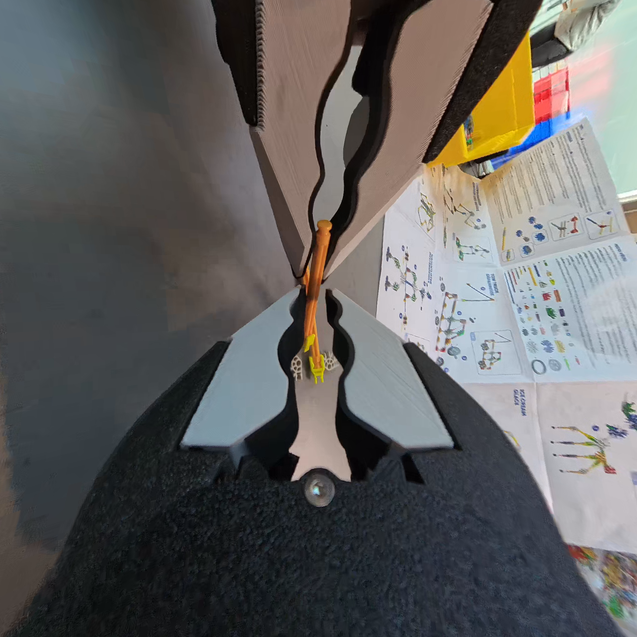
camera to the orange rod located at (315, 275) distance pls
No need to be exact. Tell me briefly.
I'd estimate 0.12 m.
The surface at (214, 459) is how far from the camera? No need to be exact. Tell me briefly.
0.06 m from the camera.
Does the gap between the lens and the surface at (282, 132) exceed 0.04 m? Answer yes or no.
Yes.
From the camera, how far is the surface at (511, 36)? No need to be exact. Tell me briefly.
0.08 m, roughly.
